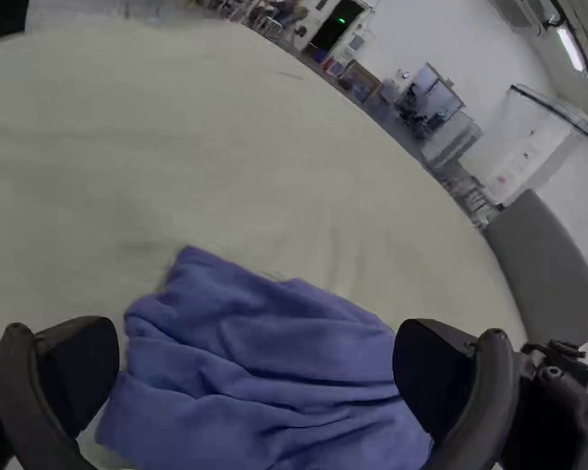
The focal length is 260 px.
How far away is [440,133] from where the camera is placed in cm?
637.1

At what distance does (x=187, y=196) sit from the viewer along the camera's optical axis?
0.23m

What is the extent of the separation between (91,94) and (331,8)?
7.42 metres

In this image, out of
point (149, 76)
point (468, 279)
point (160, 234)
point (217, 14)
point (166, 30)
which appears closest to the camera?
point (160, 234)

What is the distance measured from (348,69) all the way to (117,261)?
22.734 ft

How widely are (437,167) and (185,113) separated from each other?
754.9 centimetres

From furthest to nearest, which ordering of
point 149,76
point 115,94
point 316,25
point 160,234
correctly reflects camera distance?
point 316,25
point 149,76
point 115,94
point 160,234

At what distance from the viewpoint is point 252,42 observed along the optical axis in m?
0.81

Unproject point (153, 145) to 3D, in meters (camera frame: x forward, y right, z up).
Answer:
(0.236, -0.150, 0.094)

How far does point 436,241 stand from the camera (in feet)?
2.16

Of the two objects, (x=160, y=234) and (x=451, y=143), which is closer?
(x=160, y=234)

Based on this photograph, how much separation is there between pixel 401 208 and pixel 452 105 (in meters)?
8.30

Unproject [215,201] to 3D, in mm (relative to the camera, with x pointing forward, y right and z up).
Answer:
(252, -80, 34)

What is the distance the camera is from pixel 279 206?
313mm

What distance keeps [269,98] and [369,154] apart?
35.0cm

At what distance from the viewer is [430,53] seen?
5.22m

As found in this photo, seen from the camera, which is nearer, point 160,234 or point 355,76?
point 160,234

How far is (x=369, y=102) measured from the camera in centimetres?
593.2

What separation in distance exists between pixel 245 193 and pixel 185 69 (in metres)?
0.30

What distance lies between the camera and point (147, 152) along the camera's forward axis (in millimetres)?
225

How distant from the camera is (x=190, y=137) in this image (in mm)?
280

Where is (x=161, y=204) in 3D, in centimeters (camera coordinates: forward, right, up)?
(20.8, -11.8, 2.5)

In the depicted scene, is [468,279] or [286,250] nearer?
[286,250]
